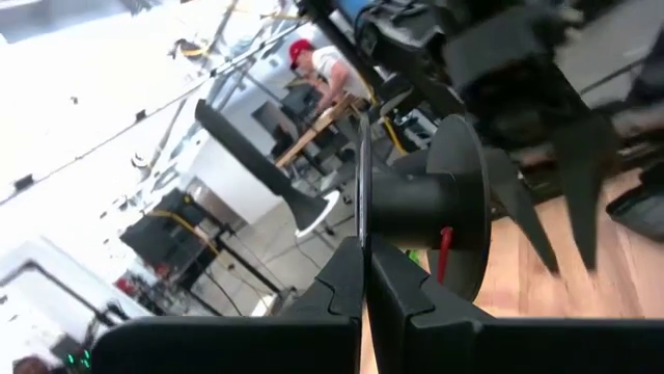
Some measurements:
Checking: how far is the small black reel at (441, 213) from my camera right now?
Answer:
13.1 cm.
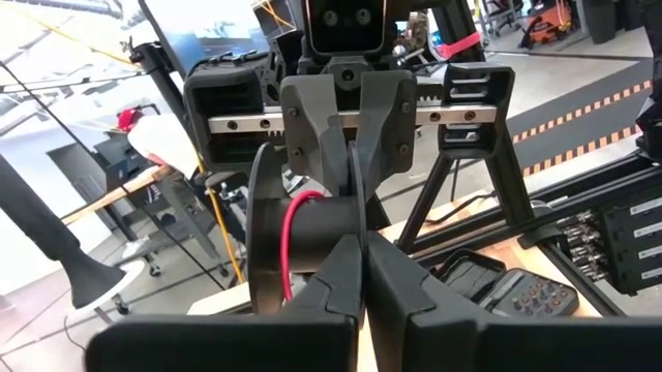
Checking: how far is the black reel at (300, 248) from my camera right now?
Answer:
11.3 cm.
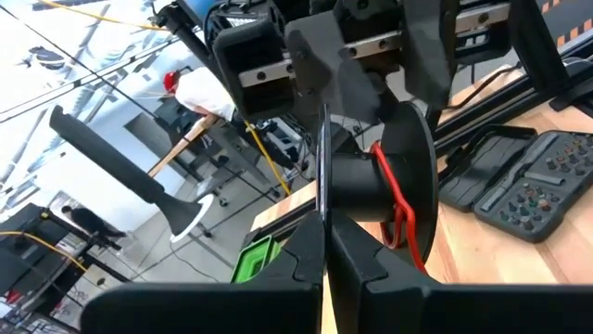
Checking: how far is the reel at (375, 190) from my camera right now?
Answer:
11.8 cm.
